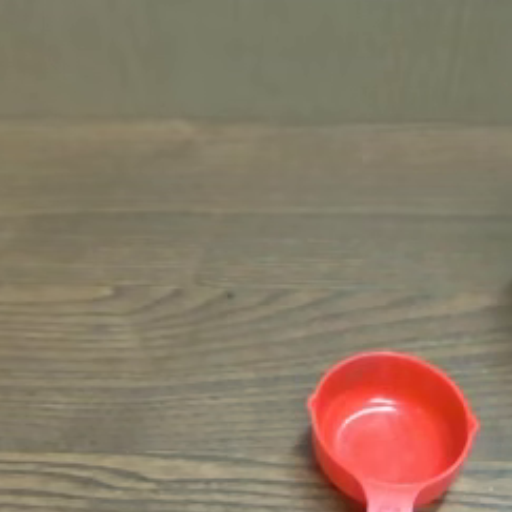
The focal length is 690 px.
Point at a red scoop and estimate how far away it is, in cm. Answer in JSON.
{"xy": [392, 422], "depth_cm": 29.9}
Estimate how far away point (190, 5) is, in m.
0.564
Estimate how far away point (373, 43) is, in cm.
57.5
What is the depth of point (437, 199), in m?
0.491
